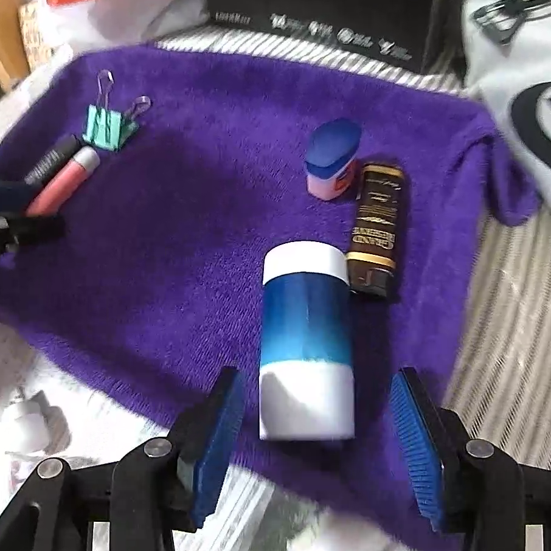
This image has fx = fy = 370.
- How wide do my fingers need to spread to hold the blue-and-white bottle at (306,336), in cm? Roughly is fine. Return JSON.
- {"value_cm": 3}
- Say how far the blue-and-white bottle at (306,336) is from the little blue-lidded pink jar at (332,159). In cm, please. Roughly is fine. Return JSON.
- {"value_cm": 9}
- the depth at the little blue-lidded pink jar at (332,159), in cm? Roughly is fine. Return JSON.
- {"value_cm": 17}
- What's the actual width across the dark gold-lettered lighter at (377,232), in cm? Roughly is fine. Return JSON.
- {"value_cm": 2}
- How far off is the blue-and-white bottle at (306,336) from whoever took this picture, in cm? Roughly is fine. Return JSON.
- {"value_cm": 13}
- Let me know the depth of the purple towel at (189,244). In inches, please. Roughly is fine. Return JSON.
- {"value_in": 7}
